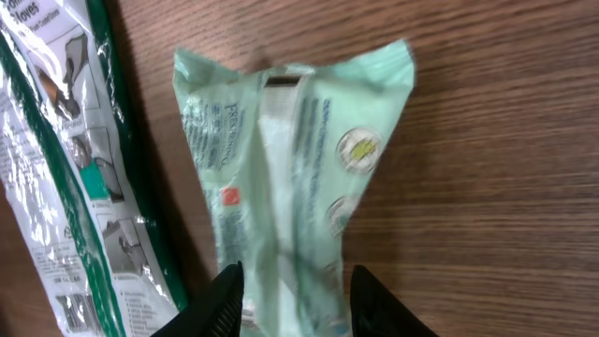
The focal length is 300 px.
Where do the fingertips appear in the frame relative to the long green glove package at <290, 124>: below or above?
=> below
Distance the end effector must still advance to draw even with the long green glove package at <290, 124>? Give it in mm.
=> 11
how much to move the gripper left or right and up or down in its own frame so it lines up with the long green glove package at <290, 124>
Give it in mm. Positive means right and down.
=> -2, -47
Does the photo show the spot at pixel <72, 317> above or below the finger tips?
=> below
